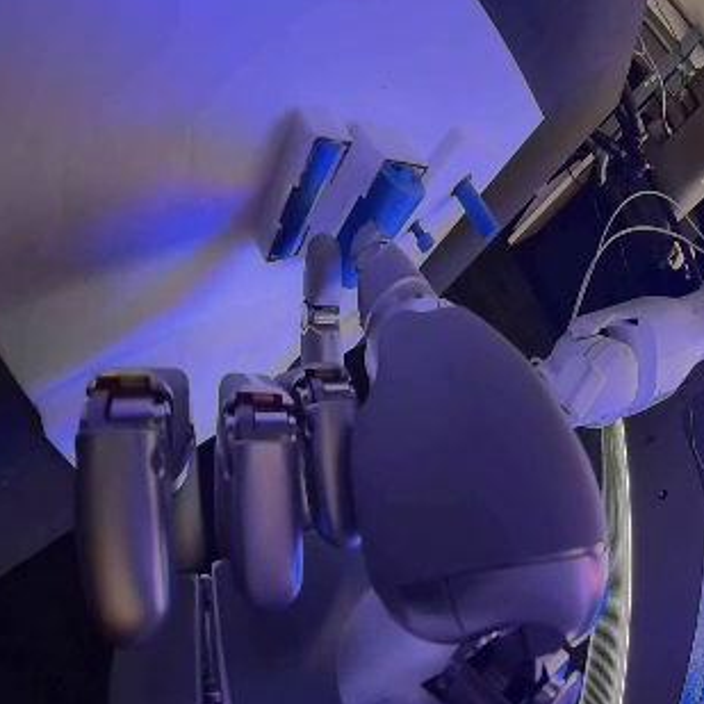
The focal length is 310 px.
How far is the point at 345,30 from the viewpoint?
7.6 centimetres

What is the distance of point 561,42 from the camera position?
0.466ft

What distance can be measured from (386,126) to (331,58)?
0.050m

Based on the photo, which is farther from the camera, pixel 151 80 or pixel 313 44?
pixel 313 44

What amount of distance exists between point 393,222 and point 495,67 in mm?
102

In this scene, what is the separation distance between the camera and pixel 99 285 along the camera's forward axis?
8.8 cm

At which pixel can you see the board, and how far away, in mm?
(174, 71), 57 mm

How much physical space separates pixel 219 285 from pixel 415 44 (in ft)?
0.406

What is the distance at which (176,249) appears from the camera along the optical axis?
0.344 ft

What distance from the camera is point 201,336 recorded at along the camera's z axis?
165 millimetres

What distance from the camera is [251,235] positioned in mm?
130

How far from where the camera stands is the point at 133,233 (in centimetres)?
8.5

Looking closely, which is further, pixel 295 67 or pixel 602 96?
pixel 602 96

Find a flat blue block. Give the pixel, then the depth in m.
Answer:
[310, 192], 0.112 m

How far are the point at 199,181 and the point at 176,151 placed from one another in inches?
0.56

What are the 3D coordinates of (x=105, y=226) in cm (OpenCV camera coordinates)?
(-7.7, -3.0, 7.4)

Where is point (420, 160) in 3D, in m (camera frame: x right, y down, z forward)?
(0.032, -0.074, 0.133)

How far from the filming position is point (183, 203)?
91mm

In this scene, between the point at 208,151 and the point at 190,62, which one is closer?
the point at 190,62
